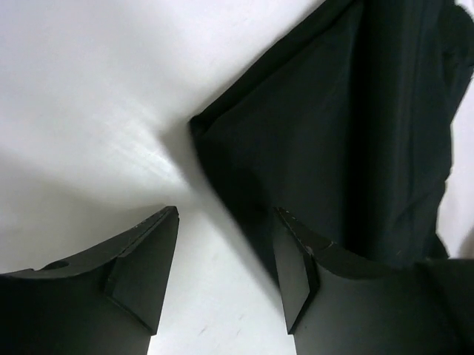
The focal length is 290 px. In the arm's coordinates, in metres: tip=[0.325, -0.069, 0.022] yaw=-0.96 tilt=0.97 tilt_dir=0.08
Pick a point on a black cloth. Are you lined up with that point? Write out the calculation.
Black cloth: at (348, 134)
Spot straight below the gripper: (212, 208)
Gap right in the picture ≈ 0.121 m
Gap up in the picture ≈ 0.045 m
Picture right, in the arm's axes = (cos(yaw), sin(yaw)) = (cos(-0.96), sin(-0.96)) = (0.574, -0.819)
Picture up, in the arm's axes = (-sin(yaw), cos(yaw)) = (0.819, 0.574)
Move = gap right × picture right + gap up × picture up = 0.121 × (0.574, -0.819) + 0.045 × (0.819, 0.574) = (0.106, -0.073) m
Target = tip + move = (0.325, -0.069) + (0.106, -0.073) = (0.431, -0.142) m
Distance to move = √(0.106² + (-0.073)²) = 0.129 m
Lined up (within 0.02 m)? 0.129 ≥ 0.02, so no
